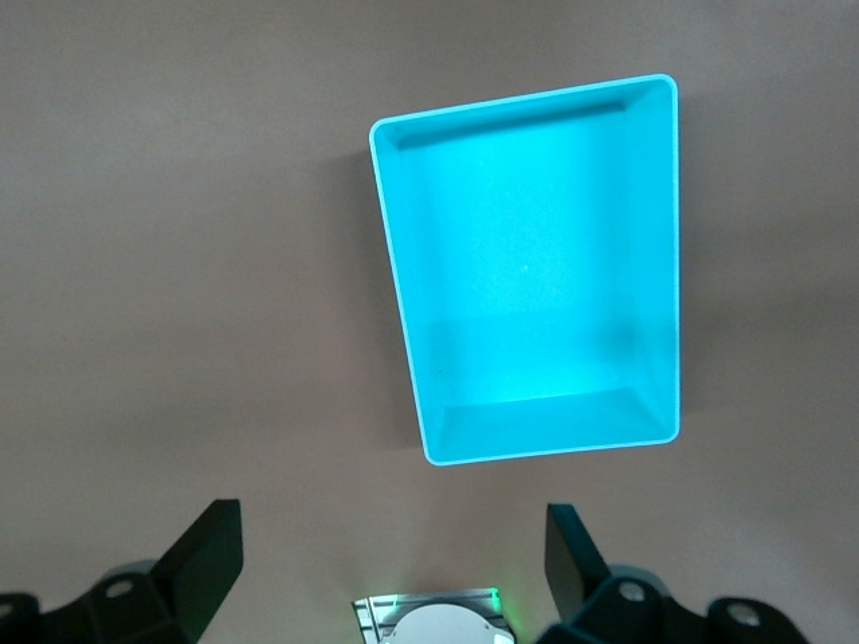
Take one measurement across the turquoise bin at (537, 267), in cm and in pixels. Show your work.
True span ~ 24.0 cm
Edges: (396, 294), (678, 256)
Apparent span = sqrt((678 - 396)**2 + (294 - 256)**2) = 285 px
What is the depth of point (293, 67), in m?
0.491
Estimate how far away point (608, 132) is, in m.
0.493
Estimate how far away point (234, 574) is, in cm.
14.6
